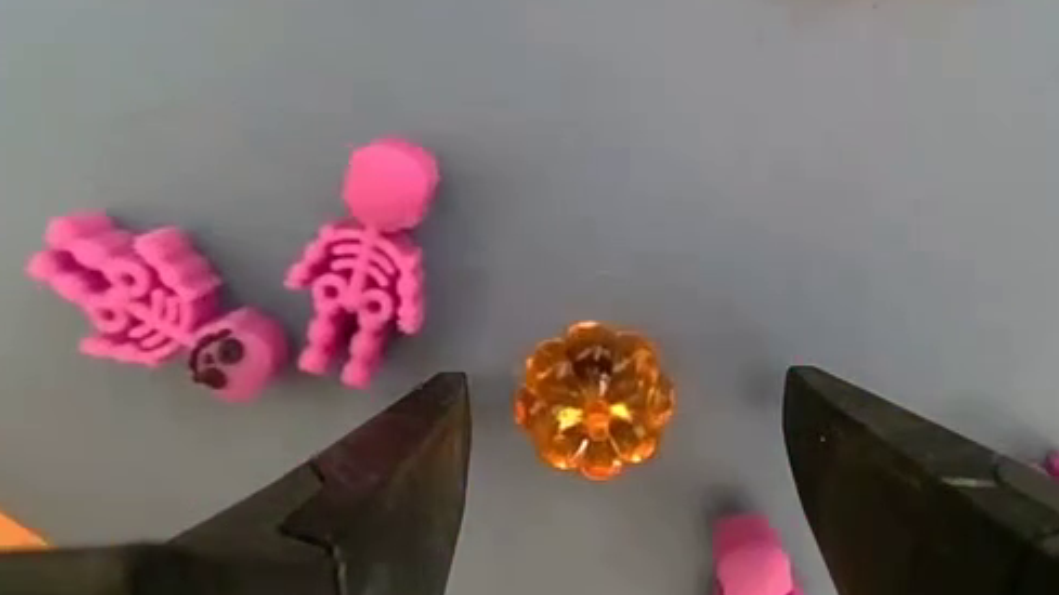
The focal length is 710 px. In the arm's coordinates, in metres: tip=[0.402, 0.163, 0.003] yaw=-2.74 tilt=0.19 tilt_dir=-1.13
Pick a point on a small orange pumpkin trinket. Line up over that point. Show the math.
Small orange pumpkin trinket: at (596, 401)
Where the gripper would land: (626, 411)
Error right in the image ≈ -0.006 m
Error up in the image ≈ 0.005 m
Image right, in the arm's axes = (cos(yaw), sin(yaw)) = (cos(-2.74), sin(-2.74)) = (-0.920, -0.391)
Image up, in the arm's axes = (-sin(yaw), cos(yaw)) = (0.391, -0.920)
Move = error right × image right + error up × image up = -0.006 × (-0.920, -0.391) + 0.005 × (0.391, -0.920) = (0.007, -0.002) m
New position = tip + move = (0.402, 0.163) + (0.007, -0.002) = (0.409, 0.161) m
Length of the move = √(0.007² + (-0.002)²) = 0.007 m
Lined up already (within 0.02 m)? 0.007 < 0.02, so yes
